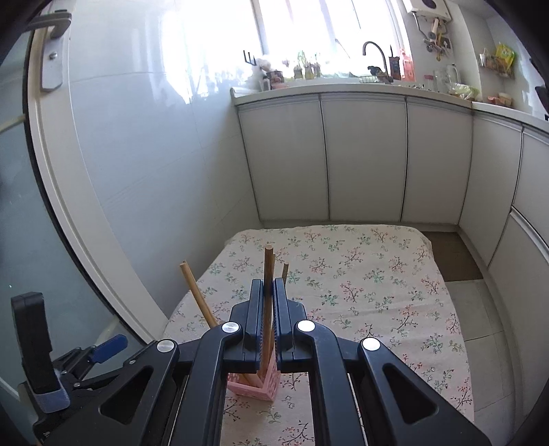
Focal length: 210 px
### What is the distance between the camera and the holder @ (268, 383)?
20.8 centimeters

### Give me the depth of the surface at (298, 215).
115.2 centimeters

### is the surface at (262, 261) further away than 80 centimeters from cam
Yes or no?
no

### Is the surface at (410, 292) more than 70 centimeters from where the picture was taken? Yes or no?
no

